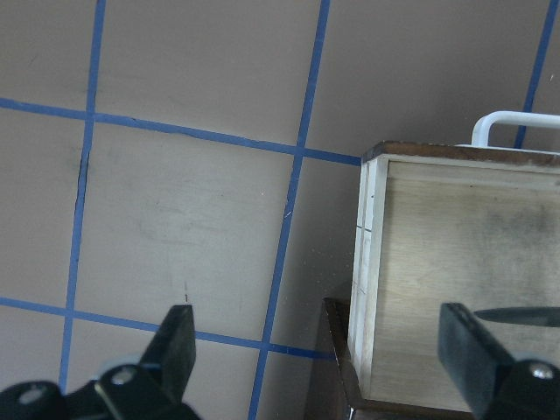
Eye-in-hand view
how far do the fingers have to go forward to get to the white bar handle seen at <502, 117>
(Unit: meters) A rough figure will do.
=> 0.23 meters
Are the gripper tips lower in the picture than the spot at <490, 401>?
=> no
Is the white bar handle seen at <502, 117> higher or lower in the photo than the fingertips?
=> higher
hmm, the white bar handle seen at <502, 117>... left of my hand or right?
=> right
